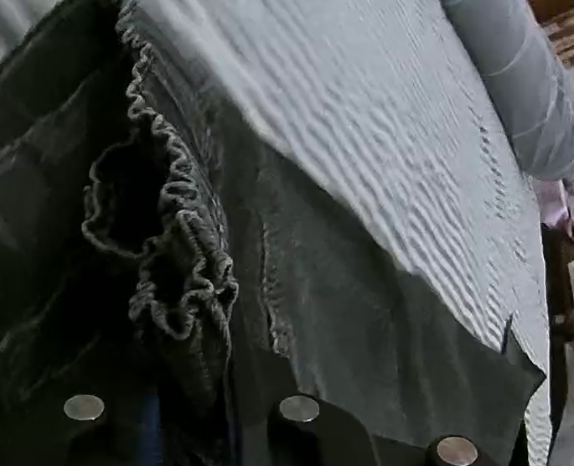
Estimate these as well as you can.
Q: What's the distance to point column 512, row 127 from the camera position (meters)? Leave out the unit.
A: 1.118
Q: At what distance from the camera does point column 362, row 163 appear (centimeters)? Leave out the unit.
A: 37.3
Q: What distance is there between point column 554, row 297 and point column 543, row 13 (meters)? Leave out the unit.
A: 2.335
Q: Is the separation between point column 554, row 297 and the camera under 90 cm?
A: No.
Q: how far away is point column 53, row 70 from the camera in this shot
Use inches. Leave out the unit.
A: 6.2
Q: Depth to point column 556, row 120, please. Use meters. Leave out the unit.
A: 1.109
